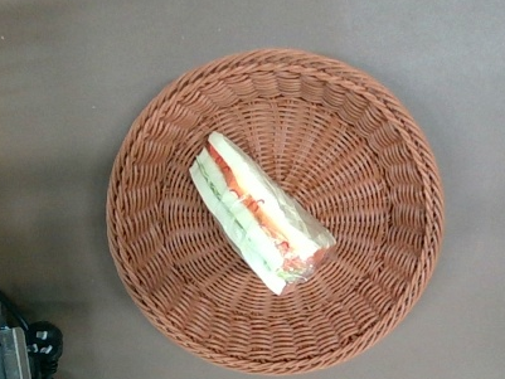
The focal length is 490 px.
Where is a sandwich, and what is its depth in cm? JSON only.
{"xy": [260, 213], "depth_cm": 39.9}
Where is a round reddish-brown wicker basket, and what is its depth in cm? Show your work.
Location: (159, 262)
Edge pixels: (106, 212), (442, 212)
Span in pixels = 442 - 106 = 336 px
Real span ≈ 29.0 cm
Depth = focal length · real span / span in pixels = 490 · 29.0 / 336 = 42.3 cm
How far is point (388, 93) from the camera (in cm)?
39.6
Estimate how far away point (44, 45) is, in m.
0.435
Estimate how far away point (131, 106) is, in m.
0.450
